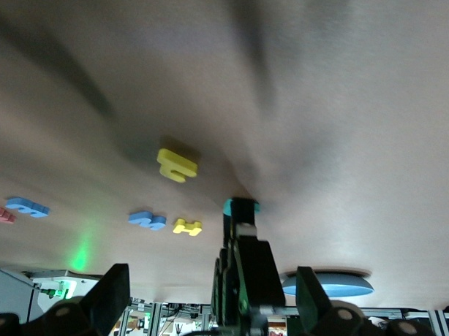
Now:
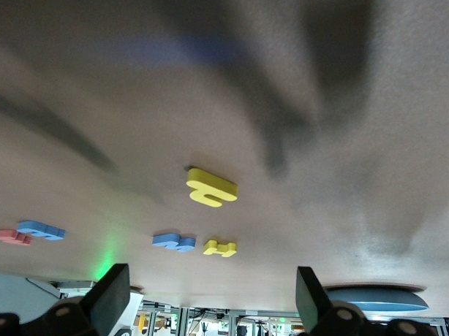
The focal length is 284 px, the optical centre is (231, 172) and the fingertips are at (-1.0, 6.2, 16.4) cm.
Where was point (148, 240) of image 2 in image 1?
[125, 218]
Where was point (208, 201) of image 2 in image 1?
[174, 176]
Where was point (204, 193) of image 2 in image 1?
[170, 169]
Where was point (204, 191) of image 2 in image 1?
[170, 167]
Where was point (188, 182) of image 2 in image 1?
[158, 158]
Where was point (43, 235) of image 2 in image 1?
[29, 212]
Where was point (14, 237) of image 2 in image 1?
[0, 214]
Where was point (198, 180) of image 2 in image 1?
[166, 157]
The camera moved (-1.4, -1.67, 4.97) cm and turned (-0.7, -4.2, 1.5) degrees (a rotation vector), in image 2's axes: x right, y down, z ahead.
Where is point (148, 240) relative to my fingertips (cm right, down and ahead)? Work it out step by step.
In image 1: (125, 218)
Lens distortion: small
Without the rotation = (125, 218) rotated by (0.7, 4.2, -1.5) degrees = (149, 216)
Parallax in y = 216 - 240 = -24 px
Pixels from centre = 216 - 172 = 44 px
Depth = (focal length × move down - pixels from centre × move ahead) / parallax = (284 × (-1.67) - 44 × 4.97) / (-24) = (-474.28 - 218.68) / (-24) = -692.96 / (-24) = 28.9 cm
Right of the camera = (x - centre x) × depth / focal length = (148 - 231) × 28.9 / 284 = -8.4 cm
Down from the camera = (y - centre y) × depth / focal length = (240 - 172) × 28.9 / 284 = 6.9 cm
From the fingertips = (right, down, depth) - fingertips = (-8.4, 6.9, 28.9) - (-1.0, 6.2, 16.4) = (-7.4, 0.7, 12.5) cm
If I closed now, would that point be between the fingertips? no
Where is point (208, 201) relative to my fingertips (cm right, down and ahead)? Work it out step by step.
In image 1: (174, 176)
Lens distortion: small
Without the rotation = (174, 176) rotated by (0.7, 4.2, -1.5) degrees = (195, 174)
Parallax in y = 174 - 201 = -27 px
Pixels from centre = 174 - 172 = 2 px
Depth = (focal length × move down - pixels from centre × move ahead) / parallax = (284 × (-1.67) - 2 × 4.97) / (-27) = (-474.28 - 9.94) / (-27) = -484.22 / (-27) = 17.9 cm
Right of the camera = (x - centre x) × depth / focal length = (208 - 231) × 17.9 / 284 = -1.4 cm
Down from the camera = (y - centre y) × depth / focal length = (201 - 172) × 17.9 / 284 = 1.8 cm
From the fingertips = (right, down, depth) - fingertips = (-1.4, 1.8, 17.9) - (-1.0, 6.2, 16.4) = (-0.4, -4.4, 1.5) cm
If I closed now, would that point be between the fingertips? no
